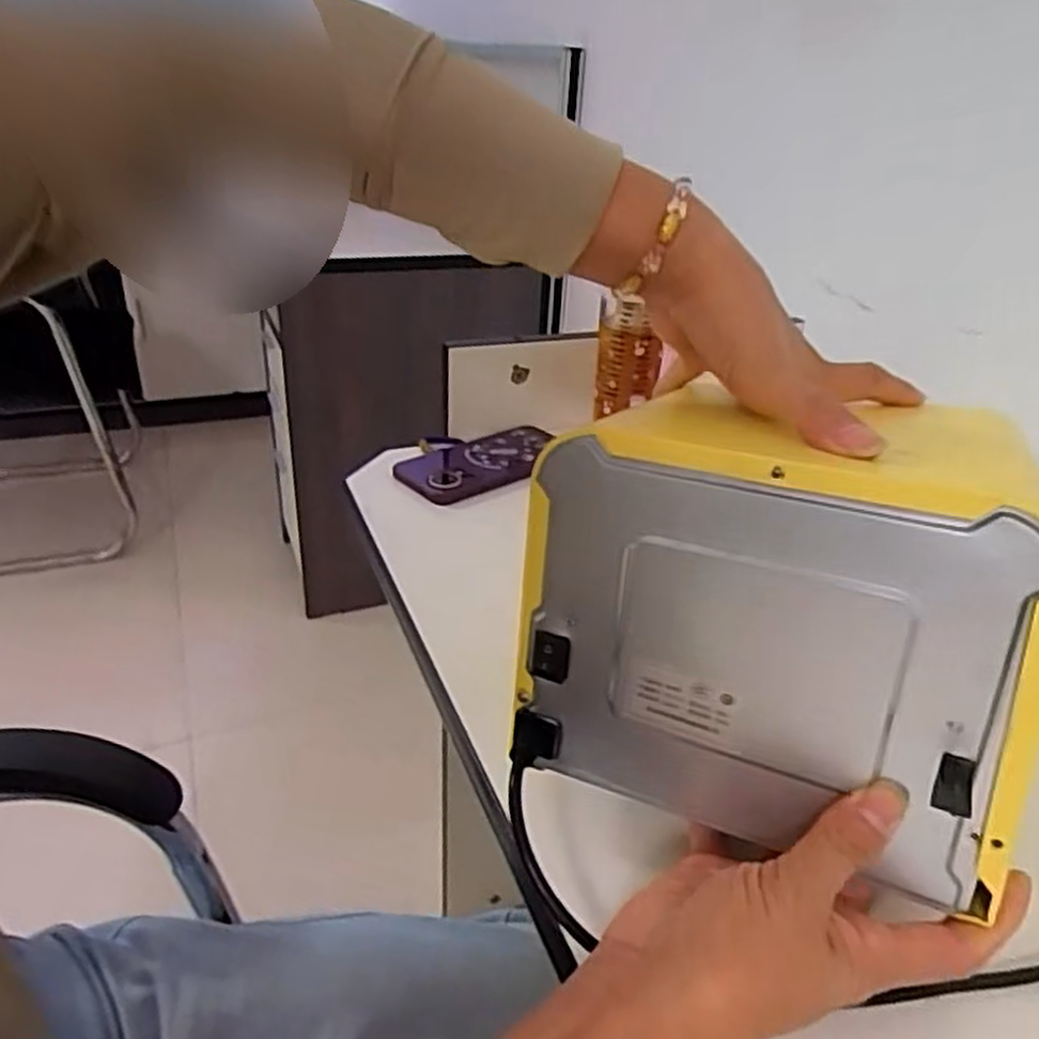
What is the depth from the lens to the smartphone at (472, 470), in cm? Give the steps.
Opposite edges: (394, 466), (551, 440)
Real size across the line of sight ~ 14.2 cm
Size in the image = sqrt((551 - 394)**2 + (466 - 440)**2) = 159 px
Focal length ~ 810 px
Distance = focal length * real size / size in the image = 810 * 14.2 / 159 = 72.3 cm
